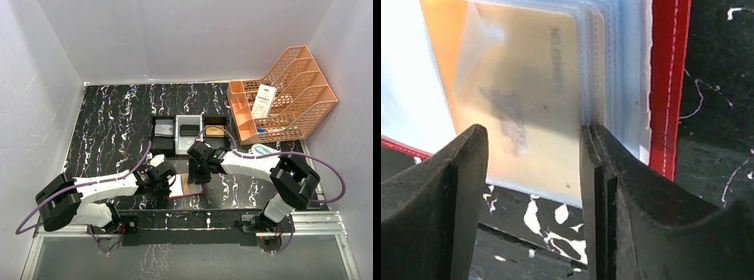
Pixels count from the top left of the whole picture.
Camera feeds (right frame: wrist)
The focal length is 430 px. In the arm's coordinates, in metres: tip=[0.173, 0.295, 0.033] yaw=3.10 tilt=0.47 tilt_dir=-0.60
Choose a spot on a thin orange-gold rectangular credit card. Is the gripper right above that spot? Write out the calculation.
Thin orange-gold rectangular credit card: pixel (524, 81)
Going straight down, the gripper lands at: (539, 122)
Gap right in the image: about -0.005 m
Gap up in the image: about 0.017 m
Image right, in the arm's axes = (cos(yaw), sin(yaw)) = (cos(3.10), sin(3.10)) = (-0.999, 0.042)
Image up, in the arm's axes = (-sin(yaw), cos(yaw)) = (-0.042, -0.999)
Move = gap right * image right + gap up * image up = -0.005 * (-0.999, 0.042) + 0.017 * (-0.042, -0.999) = (0.004, -0.017) m
Goal = tip + move = (0.173, 0.295) + (0.004, -0.017) = (0.177, 0.278) m
Length of the move = sqrt(0.004^2 + (-0.017)^2) = 0.017 m
Lined up (within 0.02 m)? 0.017 < 0.02, so yes
